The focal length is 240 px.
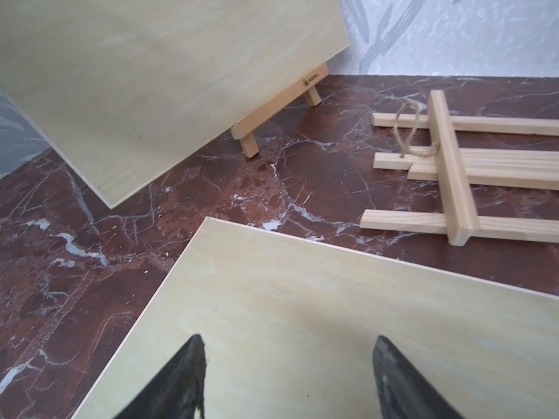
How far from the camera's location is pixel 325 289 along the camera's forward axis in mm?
202

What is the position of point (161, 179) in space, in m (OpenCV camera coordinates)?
(-0.178, -0.042, 0.361)

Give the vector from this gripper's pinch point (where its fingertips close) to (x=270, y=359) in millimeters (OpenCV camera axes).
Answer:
(-10, 54, 81)

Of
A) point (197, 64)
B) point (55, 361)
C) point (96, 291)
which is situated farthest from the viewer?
point (197, 64)

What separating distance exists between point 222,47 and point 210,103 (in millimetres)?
67

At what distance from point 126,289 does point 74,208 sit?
0.639 ft

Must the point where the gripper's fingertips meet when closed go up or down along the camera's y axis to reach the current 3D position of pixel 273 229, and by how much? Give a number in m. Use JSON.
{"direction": "up", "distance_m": 0.030}

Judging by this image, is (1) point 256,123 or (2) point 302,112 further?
(2) point 302,112

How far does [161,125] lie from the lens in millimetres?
272

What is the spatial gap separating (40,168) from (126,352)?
443 mm

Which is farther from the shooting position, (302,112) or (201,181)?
(302,112)

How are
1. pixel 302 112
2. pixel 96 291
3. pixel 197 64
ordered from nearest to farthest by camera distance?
pixel 96 291
pixel 197 64
pixel 302 112

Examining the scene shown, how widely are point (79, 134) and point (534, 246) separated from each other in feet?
1.402

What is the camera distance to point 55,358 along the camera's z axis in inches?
8.52

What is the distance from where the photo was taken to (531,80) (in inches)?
13.66

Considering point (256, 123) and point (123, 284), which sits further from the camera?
point (256, 123)

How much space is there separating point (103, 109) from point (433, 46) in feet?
1.678

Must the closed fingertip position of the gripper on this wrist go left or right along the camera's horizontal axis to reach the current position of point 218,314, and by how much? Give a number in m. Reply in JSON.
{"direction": "left", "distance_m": 0.056}

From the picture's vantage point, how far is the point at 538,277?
0.598ft

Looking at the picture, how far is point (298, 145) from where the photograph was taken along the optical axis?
35.2 cm

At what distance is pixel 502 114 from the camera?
312 mm

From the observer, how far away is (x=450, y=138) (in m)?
0.247

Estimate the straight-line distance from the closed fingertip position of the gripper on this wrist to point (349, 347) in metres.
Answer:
0.100

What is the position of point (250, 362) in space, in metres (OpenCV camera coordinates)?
(-0.022, 0.108, 0.177)

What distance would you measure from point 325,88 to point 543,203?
354 mm

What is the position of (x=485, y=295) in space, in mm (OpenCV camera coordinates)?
(159, 62, 176)

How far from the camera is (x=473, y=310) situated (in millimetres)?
171
